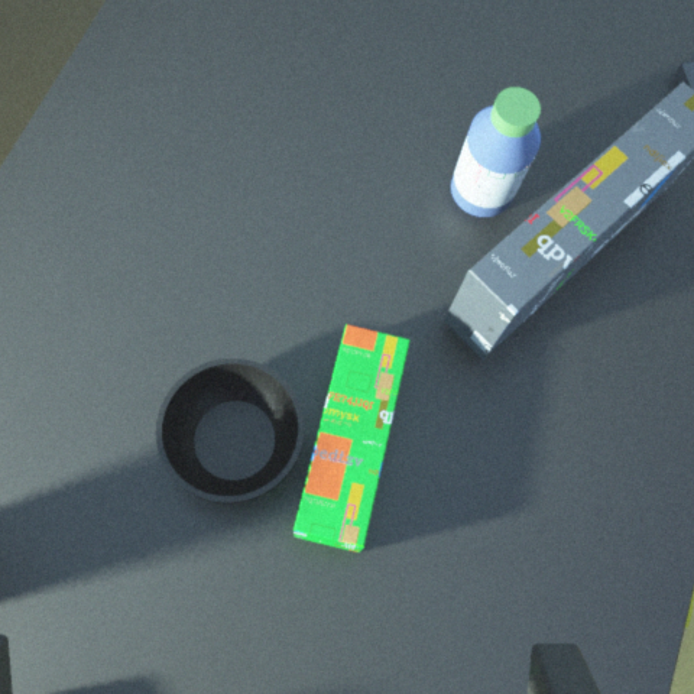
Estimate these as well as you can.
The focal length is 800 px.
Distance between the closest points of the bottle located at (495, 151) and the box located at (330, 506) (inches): 5.1 inches
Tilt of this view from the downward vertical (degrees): 19°
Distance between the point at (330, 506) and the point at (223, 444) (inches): 3.7 inches
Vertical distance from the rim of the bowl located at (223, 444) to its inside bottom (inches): 1.4 inches
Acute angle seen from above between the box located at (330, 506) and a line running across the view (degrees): 77°
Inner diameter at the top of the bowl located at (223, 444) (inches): 3.4 inches
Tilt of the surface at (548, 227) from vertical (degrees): 90°
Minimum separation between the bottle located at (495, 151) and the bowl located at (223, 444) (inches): 7.9 inches
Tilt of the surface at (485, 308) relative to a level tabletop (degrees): 90°
